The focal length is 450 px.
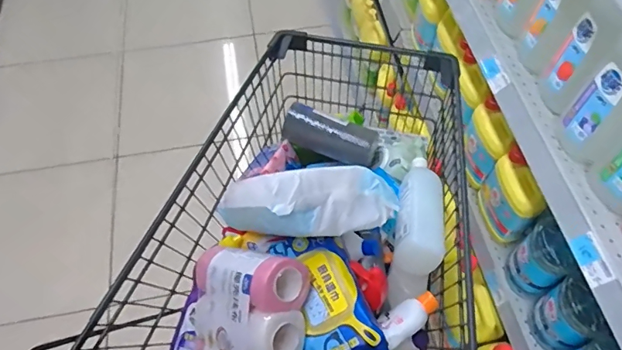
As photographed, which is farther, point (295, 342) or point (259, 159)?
point (259, 159)

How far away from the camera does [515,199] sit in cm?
90.7

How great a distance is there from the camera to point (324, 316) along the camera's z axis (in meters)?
0.618

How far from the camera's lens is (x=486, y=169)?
105.7 centimetres

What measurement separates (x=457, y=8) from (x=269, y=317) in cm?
80.3

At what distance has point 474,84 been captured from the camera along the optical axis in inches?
41.93

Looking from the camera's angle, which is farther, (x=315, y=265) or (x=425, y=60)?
(x=425, y=60)

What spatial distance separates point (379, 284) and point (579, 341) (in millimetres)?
429

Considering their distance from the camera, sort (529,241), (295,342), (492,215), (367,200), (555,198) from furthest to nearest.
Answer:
(492,215) → (529,241) → (555,198) → (367,200) → (295,342)

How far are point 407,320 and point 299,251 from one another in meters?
0.202

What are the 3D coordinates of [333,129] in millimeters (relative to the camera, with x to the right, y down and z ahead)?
(47, -92, 932)

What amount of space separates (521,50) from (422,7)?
0.494m

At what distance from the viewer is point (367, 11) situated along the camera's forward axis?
64.26 inches

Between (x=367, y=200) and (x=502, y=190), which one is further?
(x=502, y=190)

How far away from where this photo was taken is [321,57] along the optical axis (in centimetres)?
98.3

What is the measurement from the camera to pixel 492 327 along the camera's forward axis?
97.0cm

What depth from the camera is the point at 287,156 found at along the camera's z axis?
95.5 cm

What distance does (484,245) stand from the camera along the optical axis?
103.7 cm

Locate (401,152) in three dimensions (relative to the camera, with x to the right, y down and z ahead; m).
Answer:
(0.195, -0.047, 0.953)

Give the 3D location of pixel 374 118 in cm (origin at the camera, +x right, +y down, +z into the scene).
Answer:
(15.1, -13.3, 106.7)

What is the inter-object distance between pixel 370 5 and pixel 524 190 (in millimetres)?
985

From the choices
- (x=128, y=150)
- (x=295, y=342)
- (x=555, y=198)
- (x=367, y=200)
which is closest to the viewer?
(x=295, y=342)

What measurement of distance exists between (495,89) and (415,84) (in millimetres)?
178
